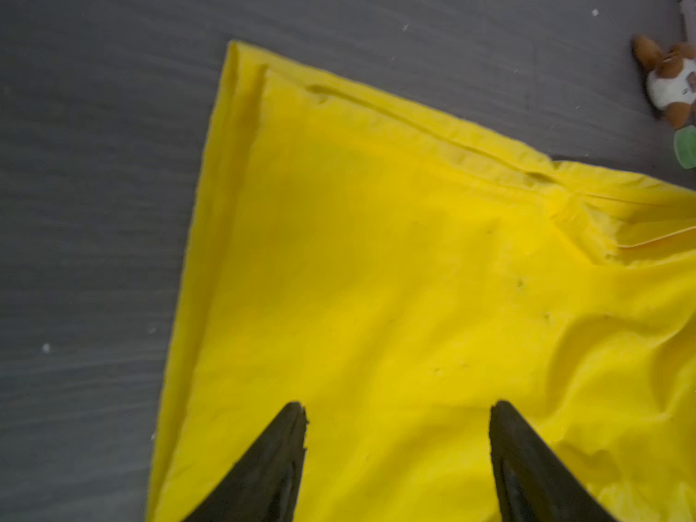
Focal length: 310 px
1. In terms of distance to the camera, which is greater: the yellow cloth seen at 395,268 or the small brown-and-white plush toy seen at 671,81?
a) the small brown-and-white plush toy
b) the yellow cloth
a)
